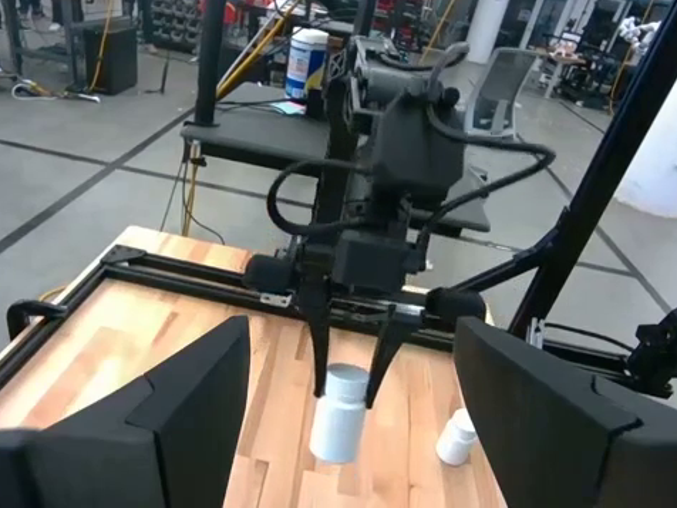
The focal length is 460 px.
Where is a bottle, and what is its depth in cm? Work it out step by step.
Pixel: (339, 421)
Opposite edges: (330, 462), (349, 364)
Size in pixels = √((349 − 330)² + (462 − 364)²) = 100 px
True size ≈ 7.7 cm
Depth = focal length × true size / size in pixels = 460 × 7.7 / 100 = 35.4 cm
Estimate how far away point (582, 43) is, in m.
5.406
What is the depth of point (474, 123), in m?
3.370
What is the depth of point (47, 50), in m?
4.546
